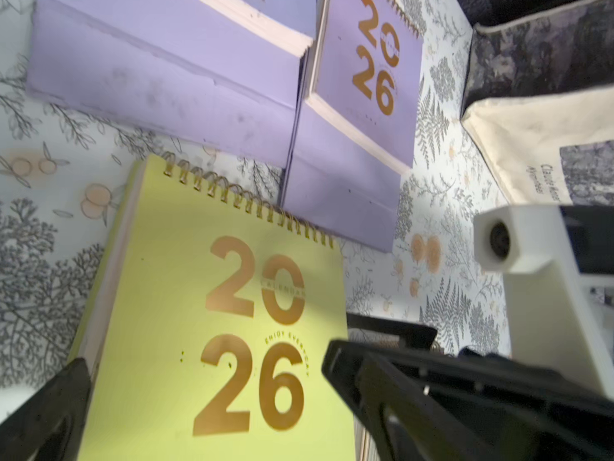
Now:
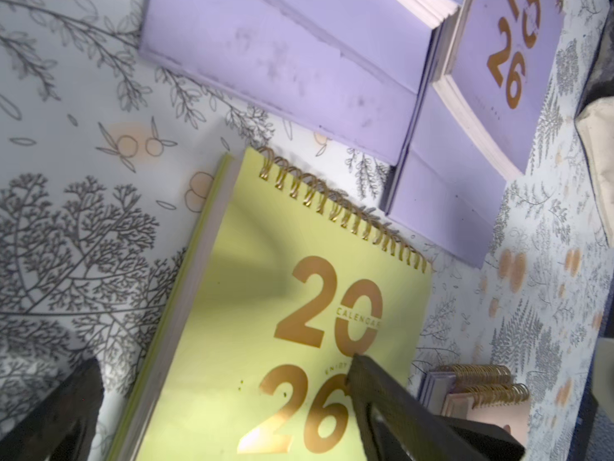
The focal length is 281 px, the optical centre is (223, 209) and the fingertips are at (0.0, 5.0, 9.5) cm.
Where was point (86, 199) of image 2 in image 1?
out of view
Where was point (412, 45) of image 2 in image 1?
[283, 71]
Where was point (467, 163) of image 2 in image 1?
[355, 162]
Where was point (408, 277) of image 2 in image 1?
[318, 252]
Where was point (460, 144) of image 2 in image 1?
[344, 146]
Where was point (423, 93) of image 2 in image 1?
[300, 108]
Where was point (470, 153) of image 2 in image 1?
[356, 153]
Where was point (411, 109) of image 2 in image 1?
[292, 121]
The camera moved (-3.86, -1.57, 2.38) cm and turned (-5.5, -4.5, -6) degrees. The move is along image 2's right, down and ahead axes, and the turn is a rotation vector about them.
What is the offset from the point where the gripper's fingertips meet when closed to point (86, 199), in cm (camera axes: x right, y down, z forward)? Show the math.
Same point in image 1: out of view, so can't triangulate
Estimated depth: about 9.1 cm
Right of the camera = (x - centre x) * depth / focal length = (86 - 223) * 9.1 / 281 = -4.4 cm
Down from the camera = (y - centre y) * depth / focal length = (199 - 209) * 9.1 / 281 = -0.3 cm
From the fingertips = (right, down, depth) - fingertips = (-4.4, -0.3, 9.1) - (0.0, 5.0, 9.5) = (-4.4, -5.3, -0.4) cm
Would the fingertips close on that exact spot? no
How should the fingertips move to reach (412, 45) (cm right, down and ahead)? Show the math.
Same point in image 1: (283, 71)
Lens distortion: small
Corrected for the turn = (283, 71) rotated by (5.5, 4.5, 6) degrees = (327, 41)
Shift in x = 327 - 412 = -85 px
Pixels from centre = 327 - 223 = 104 px
Depth = (focal length * move right - pixels from centre * move ahead) / shift = (281 * (-3.86) - 104 * 2.38) / (-85) = (-1084.66 - 247.52) / (-85) = -1332.18 / (-85) = 15.7 cm
Right of the camera: about 10.6 cm
Down from the camera: about -8.6 cm
From the fingertips = (right, down, depth) - fingertips = (10.6, -8.6, 15.7) - (0.0, 5.0, 9.5) = (10.6, -13.6, 6.2) cm
Would the fingertips close on that exact spot? no
